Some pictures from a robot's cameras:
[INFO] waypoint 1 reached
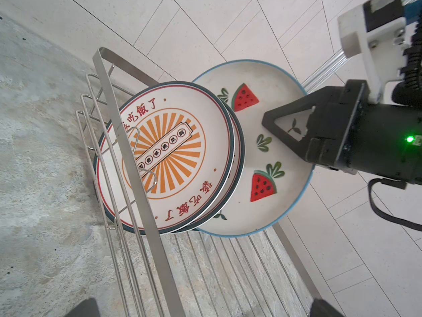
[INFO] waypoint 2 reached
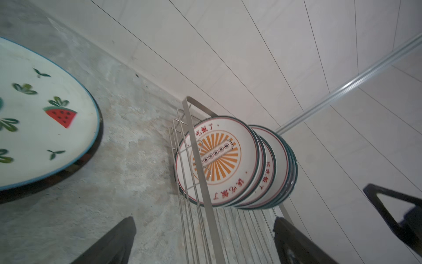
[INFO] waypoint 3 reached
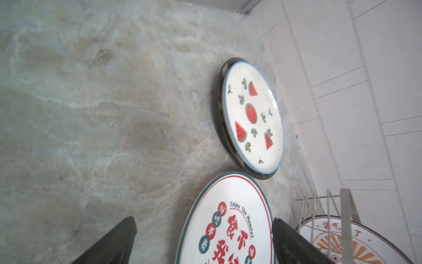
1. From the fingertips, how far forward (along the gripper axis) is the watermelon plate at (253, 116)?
approx. 22.2cm
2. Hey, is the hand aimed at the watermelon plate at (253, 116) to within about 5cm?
no
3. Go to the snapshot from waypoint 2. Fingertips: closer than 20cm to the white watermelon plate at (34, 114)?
no
